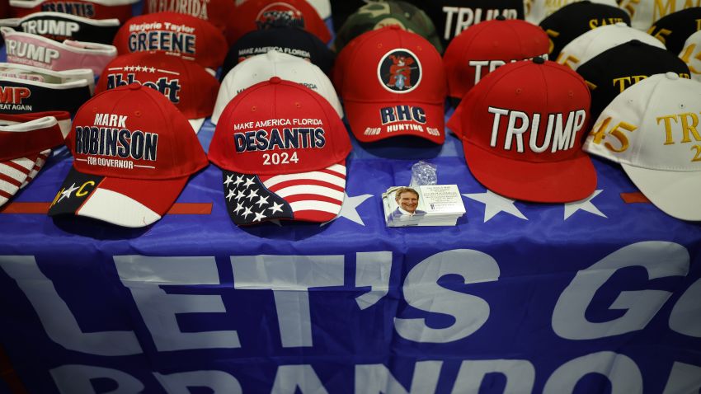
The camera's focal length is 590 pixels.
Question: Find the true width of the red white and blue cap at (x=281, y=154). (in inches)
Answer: 7.2

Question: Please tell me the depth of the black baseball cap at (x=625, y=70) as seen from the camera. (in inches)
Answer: 32.7

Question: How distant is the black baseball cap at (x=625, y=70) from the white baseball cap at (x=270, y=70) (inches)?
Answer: 19.7

